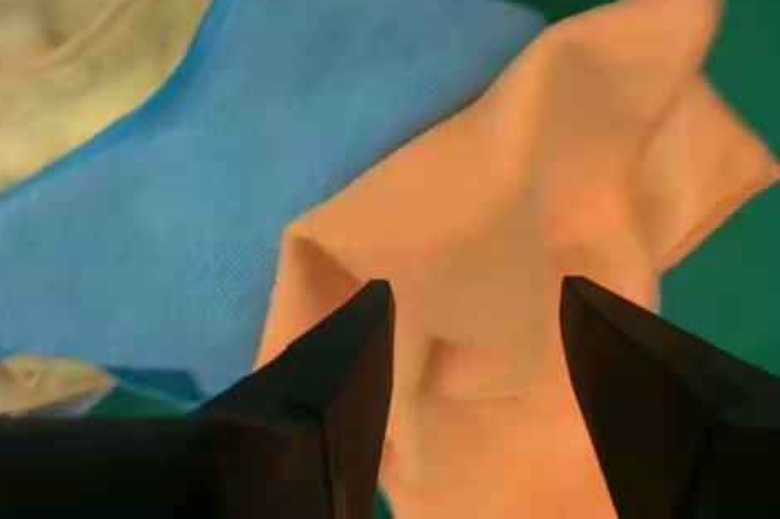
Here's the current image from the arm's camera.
Input: Determine whether the blue towel at x=195, y=172 is within 13 cm of the end-effector fingertips.
Output: Yes
Input: distance gripper fingertips→the orange towel at x=557, y=205? Report lengths in centimetres.
Output: 5.6
